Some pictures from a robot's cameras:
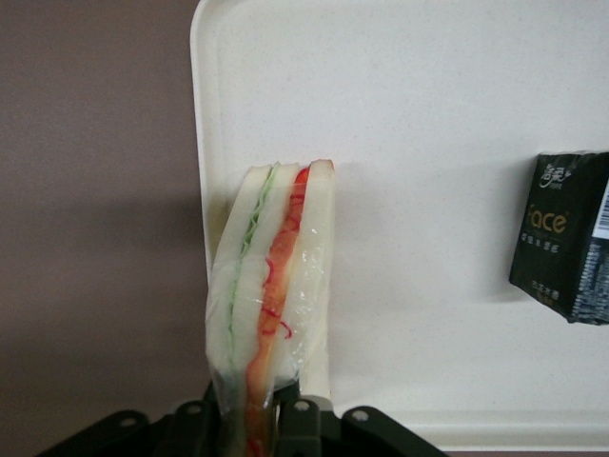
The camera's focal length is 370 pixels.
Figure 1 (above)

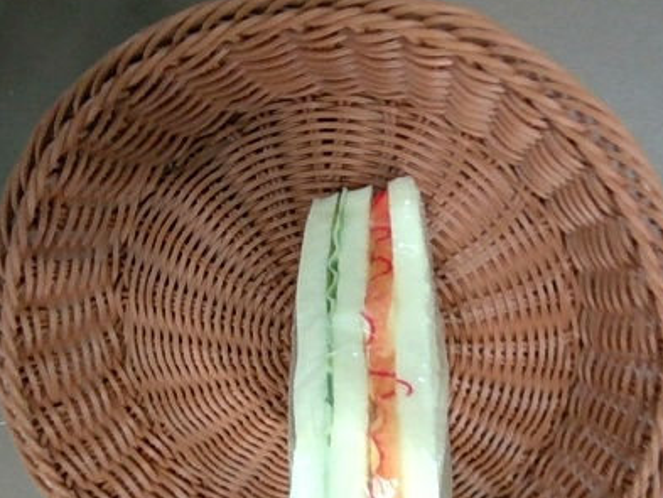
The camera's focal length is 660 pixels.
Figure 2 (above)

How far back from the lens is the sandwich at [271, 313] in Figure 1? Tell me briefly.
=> Roughly 0.142m.
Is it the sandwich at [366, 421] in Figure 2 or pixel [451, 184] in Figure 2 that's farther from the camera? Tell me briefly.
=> pixel [451, 184] in Figure 2
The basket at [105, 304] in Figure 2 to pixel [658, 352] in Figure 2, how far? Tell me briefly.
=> Estimated: 0.246m.
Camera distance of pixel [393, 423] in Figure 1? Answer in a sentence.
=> Its depth is about 0.105m.
